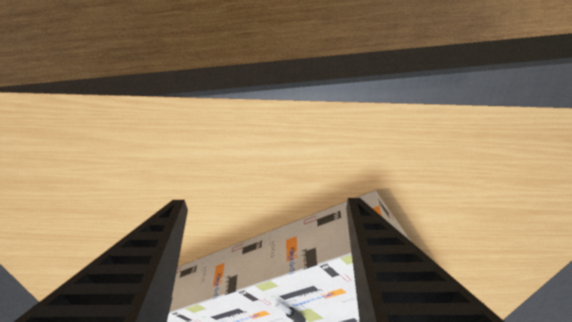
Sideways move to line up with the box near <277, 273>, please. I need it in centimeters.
right: 0.2 cm
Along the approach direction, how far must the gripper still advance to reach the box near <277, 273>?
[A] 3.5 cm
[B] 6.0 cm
A
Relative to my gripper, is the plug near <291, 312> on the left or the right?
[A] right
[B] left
A
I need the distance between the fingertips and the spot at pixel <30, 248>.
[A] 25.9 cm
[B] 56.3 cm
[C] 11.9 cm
A
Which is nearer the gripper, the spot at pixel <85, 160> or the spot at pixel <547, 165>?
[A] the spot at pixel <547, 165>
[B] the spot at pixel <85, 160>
B
